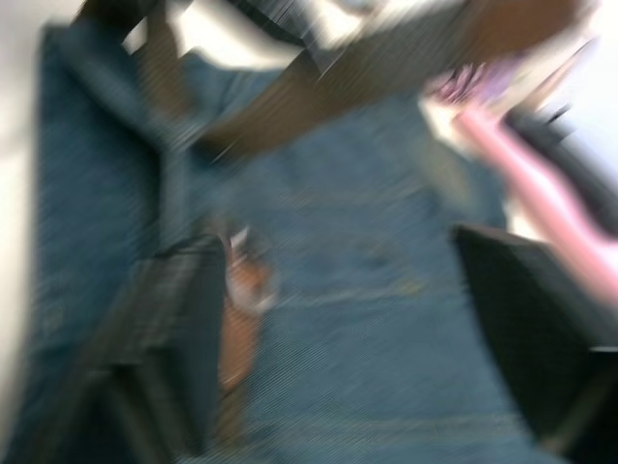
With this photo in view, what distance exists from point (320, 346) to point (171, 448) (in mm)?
137

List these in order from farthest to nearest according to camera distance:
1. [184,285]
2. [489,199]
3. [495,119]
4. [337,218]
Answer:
[495,119]
[489,199]
[337,218]
[184,285]

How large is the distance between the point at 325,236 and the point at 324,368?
91mm

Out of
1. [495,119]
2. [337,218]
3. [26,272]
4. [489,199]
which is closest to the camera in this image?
[26,272]

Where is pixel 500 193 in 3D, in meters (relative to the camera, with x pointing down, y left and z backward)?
(-0.037, -0.213, -0.420)

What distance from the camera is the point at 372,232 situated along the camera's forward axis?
0.280 metres

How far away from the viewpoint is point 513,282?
0.074 m

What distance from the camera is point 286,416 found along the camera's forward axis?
0.165m

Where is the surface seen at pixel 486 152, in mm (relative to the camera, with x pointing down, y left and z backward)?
(-98, -233, -499)

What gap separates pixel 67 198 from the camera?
6.93 inches

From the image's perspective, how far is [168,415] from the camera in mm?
62

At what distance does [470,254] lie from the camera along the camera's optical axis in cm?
9.4

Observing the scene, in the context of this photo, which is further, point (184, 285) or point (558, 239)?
point (558, 239)

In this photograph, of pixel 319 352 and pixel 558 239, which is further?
pixel 558 239

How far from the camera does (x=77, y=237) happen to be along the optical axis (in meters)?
0.168

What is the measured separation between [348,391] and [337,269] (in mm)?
74

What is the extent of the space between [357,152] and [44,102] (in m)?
0.224

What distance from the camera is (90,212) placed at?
17.7cm

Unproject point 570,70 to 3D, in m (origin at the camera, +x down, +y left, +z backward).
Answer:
(-0.222, -0.371, -0.536)

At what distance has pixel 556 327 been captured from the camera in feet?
0.206

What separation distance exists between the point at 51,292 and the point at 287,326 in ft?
0.339

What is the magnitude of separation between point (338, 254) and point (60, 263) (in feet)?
0.499

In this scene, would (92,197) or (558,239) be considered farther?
(558,239)
